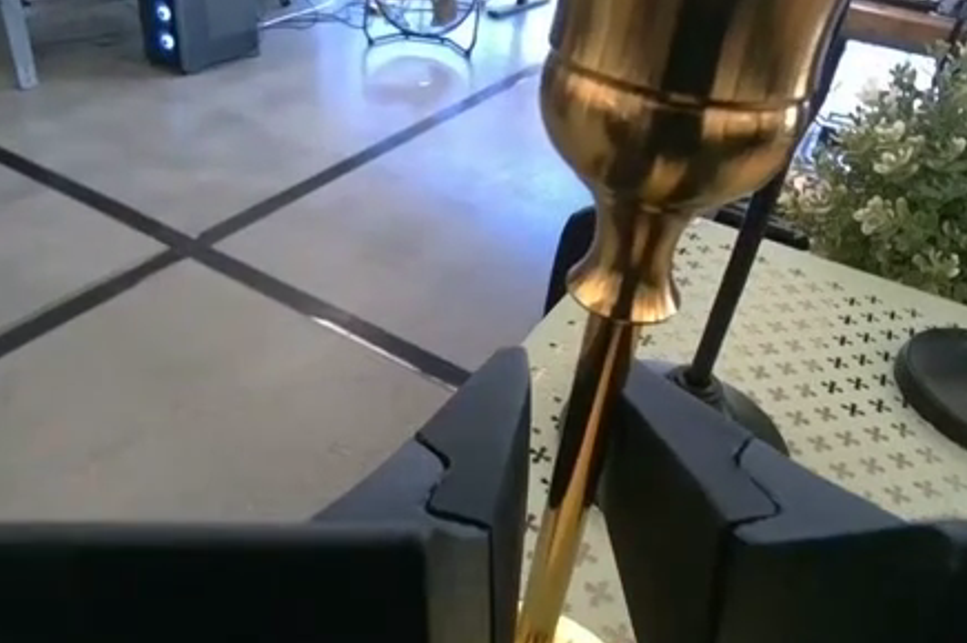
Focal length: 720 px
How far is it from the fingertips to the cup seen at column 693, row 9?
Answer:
6.4 centimetres
